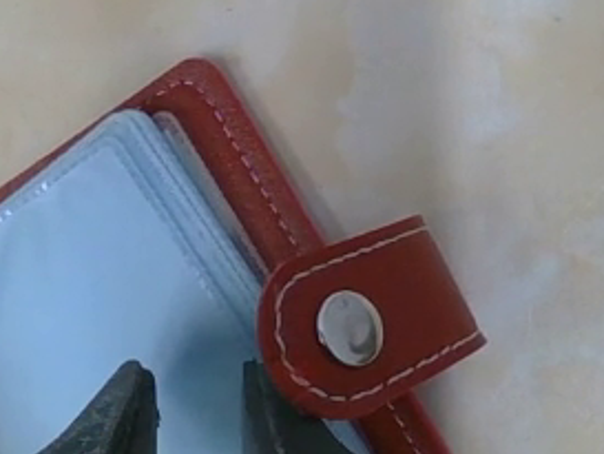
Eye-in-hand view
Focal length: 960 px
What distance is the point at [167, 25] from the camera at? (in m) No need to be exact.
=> 0.16
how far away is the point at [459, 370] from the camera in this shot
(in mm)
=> 153
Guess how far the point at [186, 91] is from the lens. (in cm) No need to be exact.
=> 16
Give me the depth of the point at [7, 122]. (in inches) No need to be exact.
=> 7
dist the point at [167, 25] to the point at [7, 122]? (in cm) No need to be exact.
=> 3
